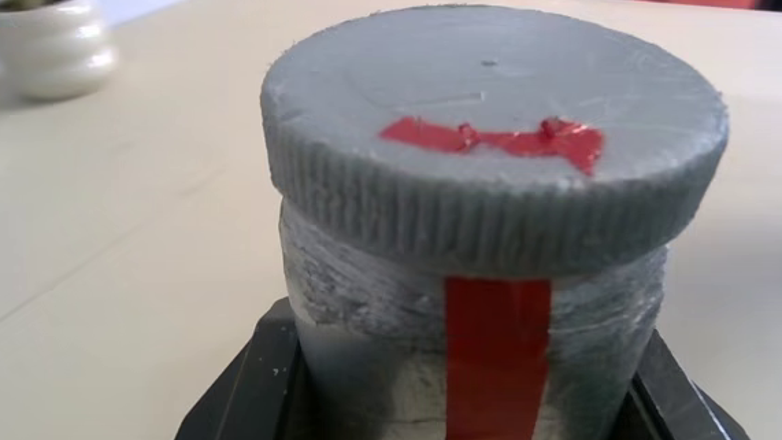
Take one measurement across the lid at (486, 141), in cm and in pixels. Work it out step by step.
True span ≈ 4.7 cm
Opposite edges: (264, 127), (719, 156)
Apparent span = √((719 - 264)² + (156 - 127)²) = 456 px
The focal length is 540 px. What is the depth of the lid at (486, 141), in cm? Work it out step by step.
Depth = focal length × true span / apparent span = 540 × 4.7 / 456 = 5.6 cm
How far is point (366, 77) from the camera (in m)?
0.06
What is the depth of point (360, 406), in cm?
6.3
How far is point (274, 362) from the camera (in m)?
0.07
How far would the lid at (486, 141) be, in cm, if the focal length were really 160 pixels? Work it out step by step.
Depth = focal length × true span / apparent span = 160 × 4.7 / 456 = 1.6 cm
